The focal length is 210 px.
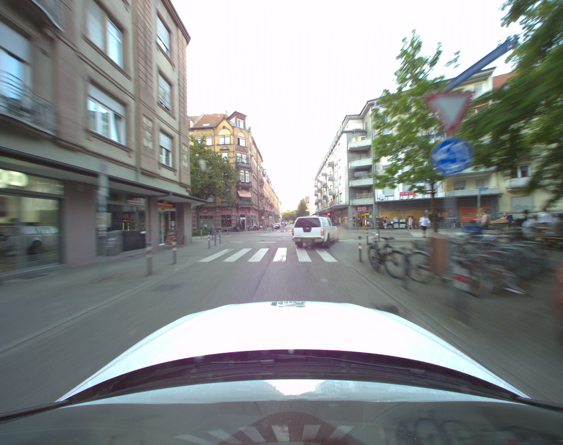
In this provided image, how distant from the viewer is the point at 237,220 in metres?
37.6

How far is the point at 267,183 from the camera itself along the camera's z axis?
230 ft

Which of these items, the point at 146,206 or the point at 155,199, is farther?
the point at 155,199

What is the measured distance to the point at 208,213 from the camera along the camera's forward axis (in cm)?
3778

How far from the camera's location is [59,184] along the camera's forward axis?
7.14 m

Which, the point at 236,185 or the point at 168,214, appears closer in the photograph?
the point at 168,214

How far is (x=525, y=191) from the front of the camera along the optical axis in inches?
291

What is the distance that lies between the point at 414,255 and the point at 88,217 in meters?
10.8

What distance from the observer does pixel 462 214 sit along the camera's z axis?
81.9 ft

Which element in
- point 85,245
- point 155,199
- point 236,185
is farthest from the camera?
point 236,185

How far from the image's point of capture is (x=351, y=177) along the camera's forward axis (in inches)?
1248

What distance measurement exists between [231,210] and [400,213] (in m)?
26.6

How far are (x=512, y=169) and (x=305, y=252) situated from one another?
25.2 feet

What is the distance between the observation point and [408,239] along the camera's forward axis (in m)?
14.0

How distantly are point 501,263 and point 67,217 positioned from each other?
38.9 feet

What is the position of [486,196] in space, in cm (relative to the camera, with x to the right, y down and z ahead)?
(2167, -264, 2268)

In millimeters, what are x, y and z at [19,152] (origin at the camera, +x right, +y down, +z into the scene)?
(-6224, -1588, 4930)

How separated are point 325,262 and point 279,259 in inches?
71.3

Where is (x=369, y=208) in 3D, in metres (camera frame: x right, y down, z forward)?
(12.11, -1.81, 30.47)

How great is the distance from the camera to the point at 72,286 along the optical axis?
5.12 metres

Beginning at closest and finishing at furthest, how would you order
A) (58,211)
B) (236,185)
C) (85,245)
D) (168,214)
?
(58,211) < (85,245) < (168,214) < (236,185)

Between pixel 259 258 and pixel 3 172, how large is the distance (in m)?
7.40
